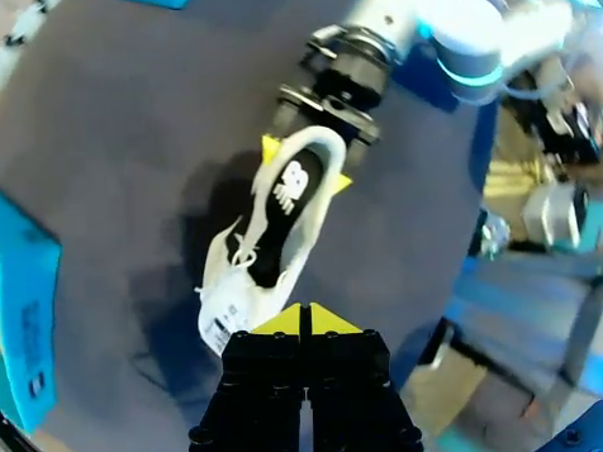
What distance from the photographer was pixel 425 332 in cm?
42.8

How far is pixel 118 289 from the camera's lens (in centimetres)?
31.0

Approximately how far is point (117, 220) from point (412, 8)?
1.565 feet

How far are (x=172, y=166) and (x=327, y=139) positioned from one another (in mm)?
208

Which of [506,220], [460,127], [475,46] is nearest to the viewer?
[475,46]

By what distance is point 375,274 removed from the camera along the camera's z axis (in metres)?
0.393

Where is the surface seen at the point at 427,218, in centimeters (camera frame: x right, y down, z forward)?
(20.7, -1.0, 40.7)

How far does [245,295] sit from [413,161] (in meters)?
0.320

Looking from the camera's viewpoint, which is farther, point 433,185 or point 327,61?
point 433,185

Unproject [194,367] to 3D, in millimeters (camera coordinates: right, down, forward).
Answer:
(-161, 218, 344)

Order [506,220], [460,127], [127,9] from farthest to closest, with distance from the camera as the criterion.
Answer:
[506,220] → [460,127] → [127,9]

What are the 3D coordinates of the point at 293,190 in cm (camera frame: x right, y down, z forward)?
(-1.0, -4.2, 31.9)

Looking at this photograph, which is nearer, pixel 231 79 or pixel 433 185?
pixel 231 79

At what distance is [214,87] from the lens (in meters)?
0.319

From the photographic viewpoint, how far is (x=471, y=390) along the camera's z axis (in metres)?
1.577

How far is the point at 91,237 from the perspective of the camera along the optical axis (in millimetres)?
295

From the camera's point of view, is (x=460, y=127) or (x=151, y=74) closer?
(x=151, y=74)

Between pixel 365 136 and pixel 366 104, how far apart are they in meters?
0.044

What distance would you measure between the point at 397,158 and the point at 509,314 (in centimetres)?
52.6

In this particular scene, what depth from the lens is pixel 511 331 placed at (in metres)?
0.498

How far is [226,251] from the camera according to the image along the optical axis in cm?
29.9

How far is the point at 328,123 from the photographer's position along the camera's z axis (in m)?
0.348

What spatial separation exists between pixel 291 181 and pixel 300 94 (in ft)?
0.347
